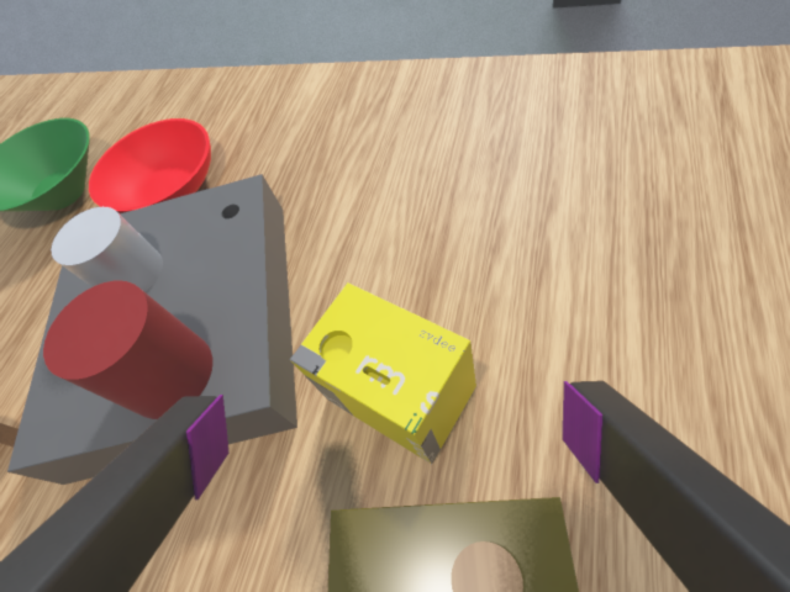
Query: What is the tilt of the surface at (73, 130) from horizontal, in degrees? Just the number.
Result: 49
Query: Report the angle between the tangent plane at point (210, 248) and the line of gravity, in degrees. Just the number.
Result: 90
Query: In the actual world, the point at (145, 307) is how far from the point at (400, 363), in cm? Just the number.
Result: 11.9
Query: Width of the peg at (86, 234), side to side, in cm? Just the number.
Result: 4.3
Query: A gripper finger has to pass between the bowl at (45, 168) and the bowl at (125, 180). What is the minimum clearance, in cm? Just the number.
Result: 1.0
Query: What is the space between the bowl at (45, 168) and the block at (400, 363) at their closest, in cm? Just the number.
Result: 28.7
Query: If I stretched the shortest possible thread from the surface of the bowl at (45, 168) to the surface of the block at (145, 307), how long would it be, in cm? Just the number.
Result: 5.7
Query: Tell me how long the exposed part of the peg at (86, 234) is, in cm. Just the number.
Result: 4.1
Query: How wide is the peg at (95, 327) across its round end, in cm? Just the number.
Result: 5.0
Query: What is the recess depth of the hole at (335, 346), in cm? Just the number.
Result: 0.6
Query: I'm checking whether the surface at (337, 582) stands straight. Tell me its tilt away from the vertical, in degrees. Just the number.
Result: 90
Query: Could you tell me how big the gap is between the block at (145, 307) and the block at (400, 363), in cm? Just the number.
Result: 1.9
